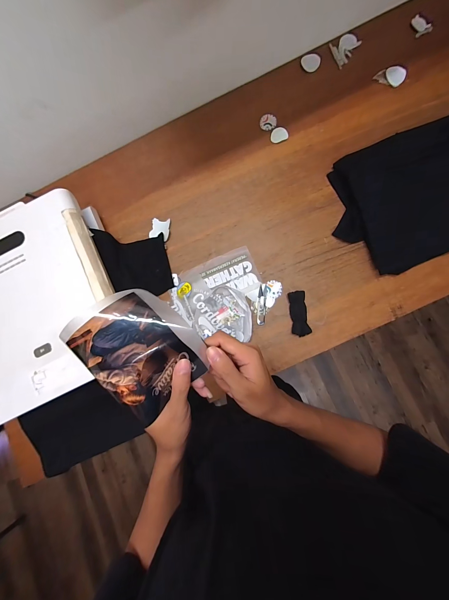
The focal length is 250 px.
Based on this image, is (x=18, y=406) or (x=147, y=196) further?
(x=147, y=196)

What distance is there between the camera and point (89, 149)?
0.848 metres

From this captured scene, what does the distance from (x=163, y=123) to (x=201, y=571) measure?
1112 millimetres

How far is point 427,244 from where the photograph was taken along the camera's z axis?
694mm

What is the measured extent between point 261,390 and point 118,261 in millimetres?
624

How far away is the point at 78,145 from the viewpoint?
82.7 cm

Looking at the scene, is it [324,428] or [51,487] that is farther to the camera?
[51,487]

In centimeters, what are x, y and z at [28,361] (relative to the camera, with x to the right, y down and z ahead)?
(-48.1, 15.2, 60.6)

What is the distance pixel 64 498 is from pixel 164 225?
187.0 cm

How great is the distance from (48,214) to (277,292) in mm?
667

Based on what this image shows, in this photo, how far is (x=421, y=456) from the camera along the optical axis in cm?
32.3

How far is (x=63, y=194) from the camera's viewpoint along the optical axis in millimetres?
670

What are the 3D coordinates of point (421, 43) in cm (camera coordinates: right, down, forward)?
(62.6, -81.3, 78.1)

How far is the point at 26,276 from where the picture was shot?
64.9cm

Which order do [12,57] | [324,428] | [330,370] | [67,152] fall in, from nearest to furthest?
[324,428] < [12,57] < [67,152] < [330,370]

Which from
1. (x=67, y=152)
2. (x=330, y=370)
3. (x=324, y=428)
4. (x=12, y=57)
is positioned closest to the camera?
(x=324, y=428)

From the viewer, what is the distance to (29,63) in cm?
63.8

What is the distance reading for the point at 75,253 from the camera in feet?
2.093

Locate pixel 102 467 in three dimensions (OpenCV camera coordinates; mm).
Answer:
(-748, 1028, 1511)

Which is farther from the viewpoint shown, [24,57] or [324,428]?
[24,57]

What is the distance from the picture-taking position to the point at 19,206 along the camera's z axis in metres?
0.682

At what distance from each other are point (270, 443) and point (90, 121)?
103.7 cm

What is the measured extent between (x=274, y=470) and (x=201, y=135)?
960 mm
